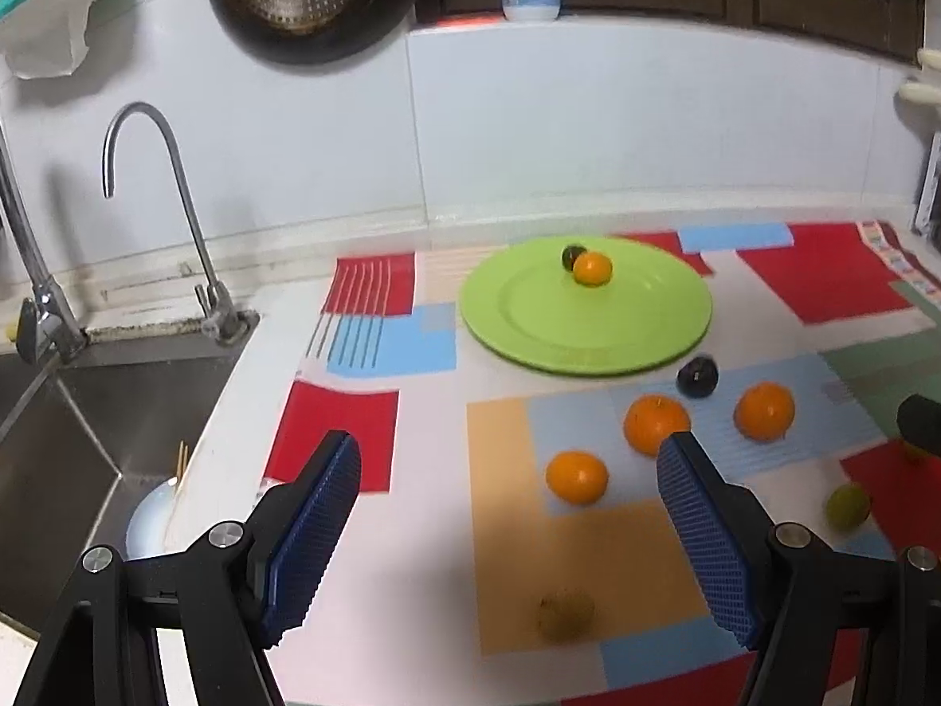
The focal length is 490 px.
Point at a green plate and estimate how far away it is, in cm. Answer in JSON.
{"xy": [521, 306], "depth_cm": 43.3}
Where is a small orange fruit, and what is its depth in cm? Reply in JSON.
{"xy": [654, 417], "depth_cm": 27.6}
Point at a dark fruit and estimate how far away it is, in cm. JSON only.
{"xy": [698, 378], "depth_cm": 31.5}
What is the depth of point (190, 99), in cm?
40.5
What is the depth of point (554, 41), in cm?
42.6
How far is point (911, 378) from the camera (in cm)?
31.3
